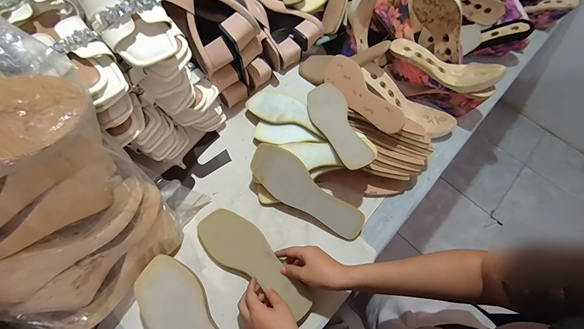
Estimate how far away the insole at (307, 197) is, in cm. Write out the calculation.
Opposite edges: (254, 151), (356, 238)
Actual size ≈ 26.0 cm
Size in pixels = √((356 - 254)² + (238 - 151)²) = 134 px
Focal length ≈ 270 px
Distance = focal length × actual size / size in pixels = 270 × 26.0 / 134 = 52.4 cm
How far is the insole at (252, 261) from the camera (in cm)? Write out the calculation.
Opposite edges: (200, 221), (312, 303)
Actual size ≈ 24.8 cm
Size in pixels = √((312 - 200)² + (303 - 221)²) = 139 px
Distance = focal length × actual size / size in pixels = 270 × 24.8 / 139 = 48.2 cm
